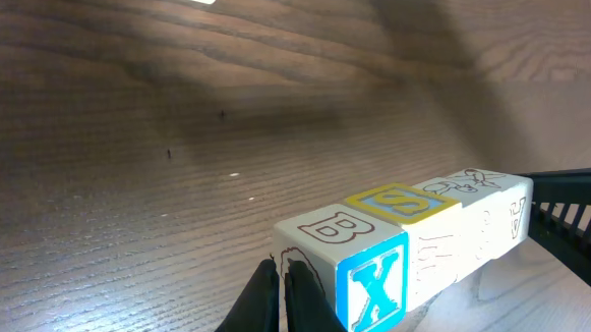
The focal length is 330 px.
Q: The block at x=350, y=246: left or right of the hand? Answer in a sentence.
A: For the block at x=350, y=246, it's right.
Q: What vertical offset, in the gripper frame, lies between the block at x=350, y=246 and the gripper's approach axis? Tell me briefly.
A: Target offset 0.5 inches up.
